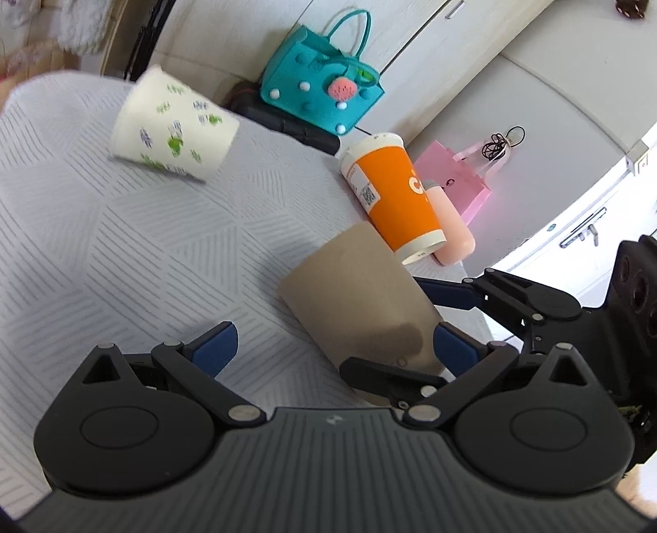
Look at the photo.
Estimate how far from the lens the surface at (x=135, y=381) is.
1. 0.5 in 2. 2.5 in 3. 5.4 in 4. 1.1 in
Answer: 2
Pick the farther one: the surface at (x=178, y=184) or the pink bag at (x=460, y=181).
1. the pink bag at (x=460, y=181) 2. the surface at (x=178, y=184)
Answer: 1
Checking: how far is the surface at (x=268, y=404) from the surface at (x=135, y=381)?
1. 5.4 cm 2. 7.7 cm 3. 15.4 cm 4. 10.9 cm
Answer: 4
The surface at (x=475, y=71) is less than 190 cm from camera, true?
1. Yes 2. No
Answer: 1
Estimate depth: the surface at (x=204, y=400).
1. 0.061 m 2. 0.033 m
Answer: 1
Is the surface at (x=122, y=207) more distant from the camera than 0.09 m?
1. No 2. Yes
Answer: 2
